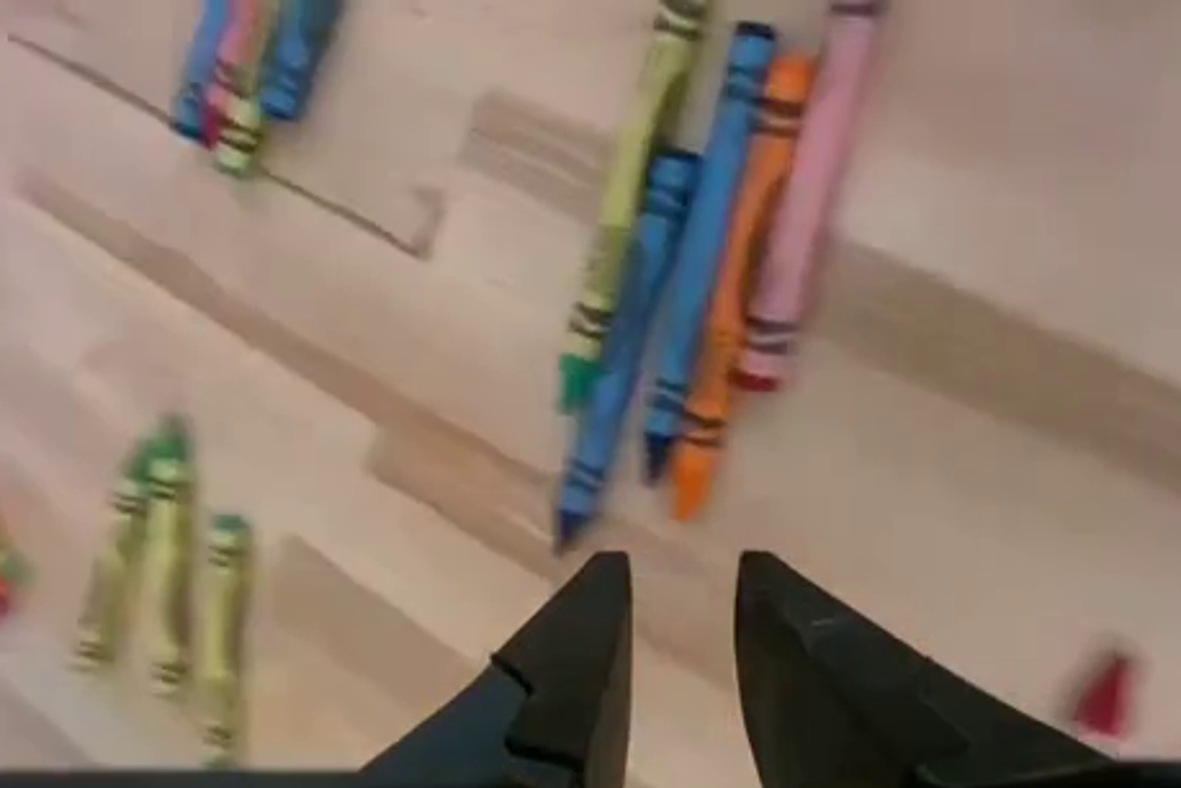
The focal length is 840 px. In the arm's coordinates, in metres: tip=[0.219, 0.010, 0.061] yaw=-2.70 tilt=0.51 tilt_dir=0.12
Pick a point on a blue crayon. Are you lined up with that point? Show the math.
Blue crayon: at (672, 168)
Spot straight below the gripper: (830, 488)
Gap right in the picture ~ -0.033 m
Gap up in the picture ~ 0.062 m
Picture right, in the arm's axes = (cos(yaw), sin(yaw)) = (cos(-2.70), sin(-2.70)) = (-0.904, -0.427)
Picture up, in the arm's axes = (-sin(yaw), cos(yaw)) = (0.427, -0.904)
Move = gap right * picture right + gap up * picture up = -0.033 * (-0.904, -0.427) + 0.062 * (0.427, -0.904) = (0.056, -0.042) m
New position = tip + move = (0.219, 0.010) + (0.056, -0.042) = (0.275, -0.032) m
Distance to move = sqrt(0.056**2 + (-0.042)**2) = 0.070 m
Lined up (within 0.02 m)? 0.070 >= 0.02, so no
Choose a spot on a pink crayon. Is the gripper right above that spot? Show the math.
Pink crayon: at (775, 312)
Spot straight below the gripper: (830, 488)
Gap right in the picture ~ -0.011 m
Gap up in the picture ~ 0.035 m
Picture right, in the arm's axes = (cos(yaw), sin(yaw)) = (cos(-2.70), sin(-2.70)) = (-0.904, -0.427)
Picture up, in the arm's axes = (-sin(yaw), cos(yaw)) = (0.427, -0.904)
Move = gap right * picture right + gap up * picture up = -0.011 * (-0.904, -0.427) + 0.035 * (0.427, -0.904) = (0.025, -0.027) m
New position = tip + move = (0.219, 0.010) + (0.025, -0.027) = (0.244, -0.017) m
Distance to move = sqrt(0.025**2 + (-0.027)**2) = 0.037 m
Lined up (within 0.02 m)? 0.037 >= 0.02, so no
